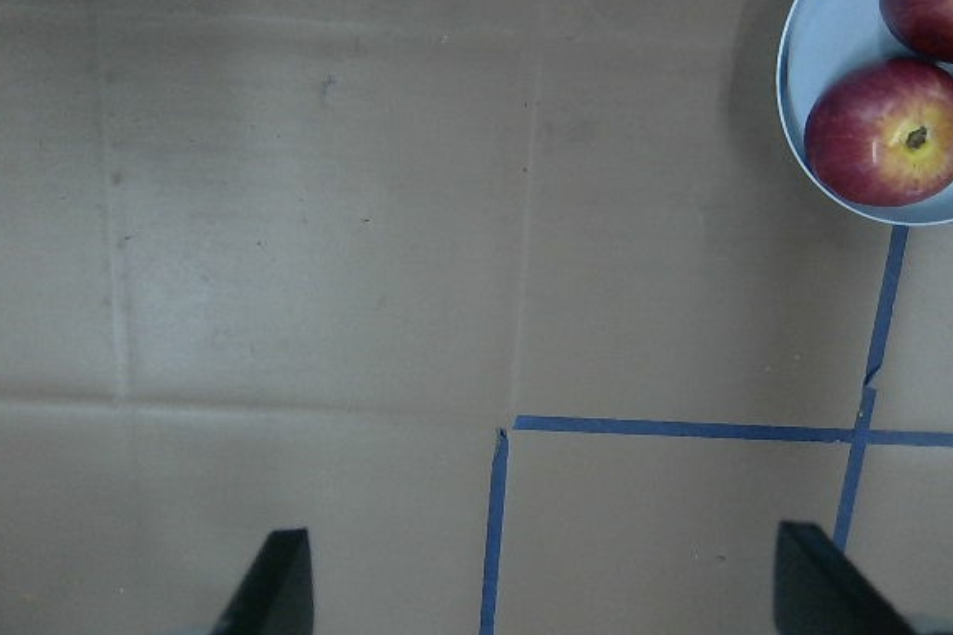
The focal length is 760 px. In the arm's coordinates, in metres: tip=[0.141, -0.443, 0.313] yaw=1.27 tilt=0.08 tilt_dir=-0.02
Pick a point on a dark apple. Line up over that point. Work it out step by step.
Dark apple: at (889, 137)
Going straight down, the gripper lands at: (494, 274)
Offset right in the picture ≈ 0.199 m
Offset up in the picture ≈ 0.080 m
Picture right, in the arm's axes = (cos(yaw), sin(yaw)) = (cos(1.27), sin(1.27)) = (0.296, 0.955)
Picture up, in the arm's axes = (-sin(yaw), cos(yaw)) = (-0.955, 0.296)
Move = offset right × picture right + offset up × picture up = 0.199 × (0.296, 0.955) + 0.080 × (-0.955, 0.296) = (-0.017, 0.214) m
Target = tip + move = (0.141, -0.443) + (-0.017, 0.214) = (0.124, -0.229) m
Length of the move = √((-0.017)² + 0.214²) = 0.215 m
Lined up before the move (within 0.02 m)? 0.215 ≥ 0.02, so no
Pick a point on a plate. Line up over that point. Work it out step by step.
Plate: at (837, 31)
Going straight down, the gripper lands at: (494, 274)
Offset right in the picture ≈ 0.197 m
Offset up in the picture ≈ 0.138 m
Picture right, in the arm's axes = (cos(yaw), sin(yaw)) = (cos(1.27), sin(1.27)) = (0.296, 0.955)
Picture up, in the arm's axes = (-sin(yaw), cos(yaw)) = (-0.955, 0.296)
Move = offset right × picture right + offset up × picture up = 0.197 × (0.296, 0.955) + 0.138 × (-0.955, 0.296) = (-0.073, 0.229) m
Target = tip + move = (0.141, -0.443) + (-0.073, 0.229) = (0.068, -0.214) m
Length of the move = √((-0.073)² + 0.229²) = 0.240 m
Lined up before the move (within 0.02 m)? 0.240 ≥ 0.02, so no
